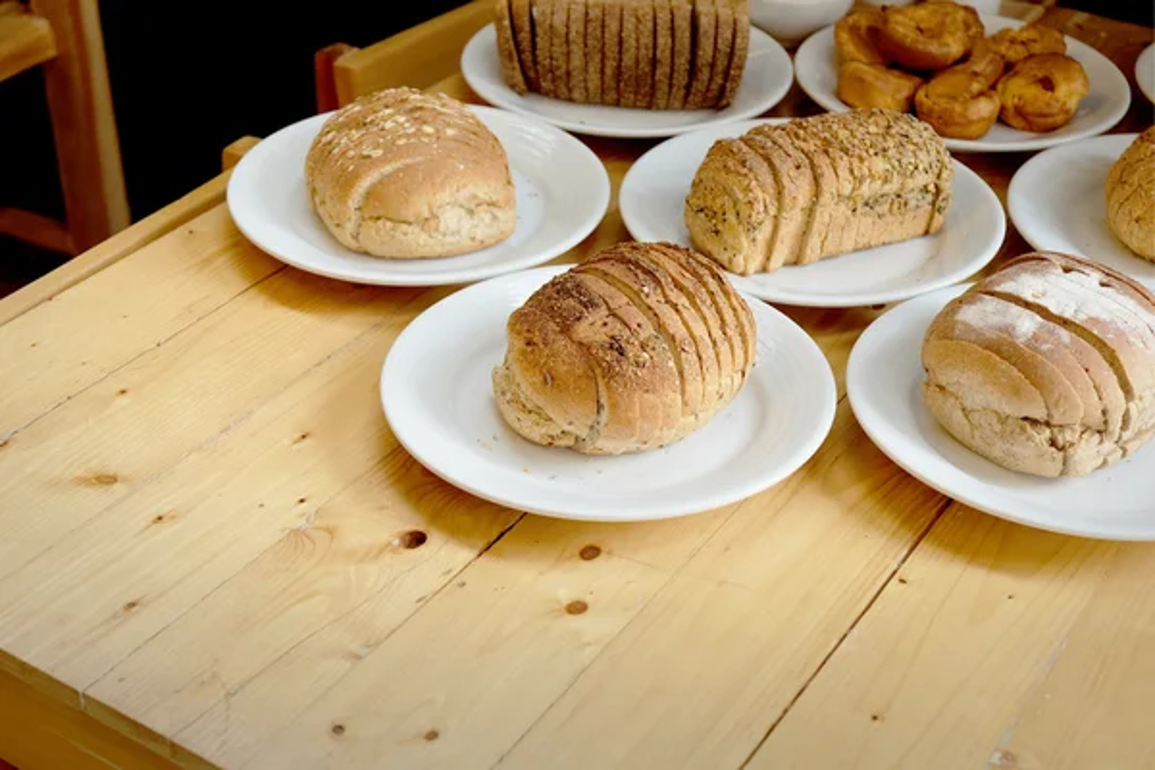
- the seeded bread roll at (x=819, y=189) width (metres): 0.10
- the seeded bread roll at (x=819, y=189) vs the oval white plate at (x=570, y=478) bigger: oval white plate
